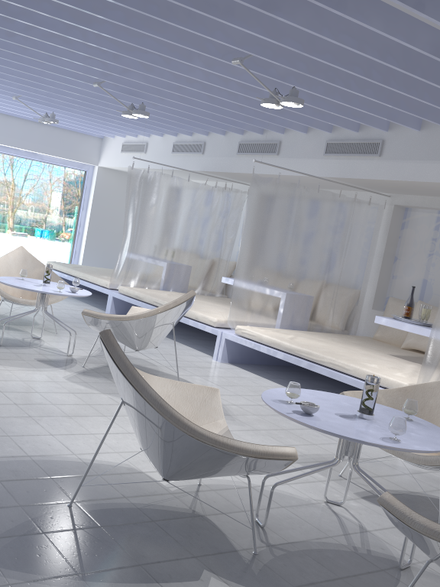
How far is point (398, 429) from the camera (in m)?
2.649
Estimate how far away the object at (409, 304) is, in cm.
607.1
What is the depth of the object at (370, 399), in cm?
297.5
